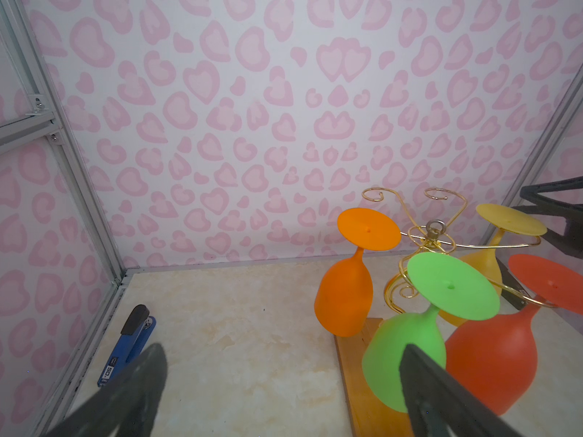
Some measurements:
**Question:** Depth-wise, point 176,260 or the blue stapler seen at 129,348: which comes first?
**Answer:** The blue stapler seen at 129,348.

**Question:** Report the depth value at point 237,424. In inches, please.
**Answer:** 16 in.

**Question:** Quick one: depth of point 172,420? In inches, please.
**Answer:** 16 in.

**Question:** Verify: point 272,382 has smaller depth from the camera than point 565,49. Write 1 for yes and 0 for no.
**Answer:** 1

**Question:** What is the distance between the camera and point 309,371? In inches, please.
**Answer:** 20 in.

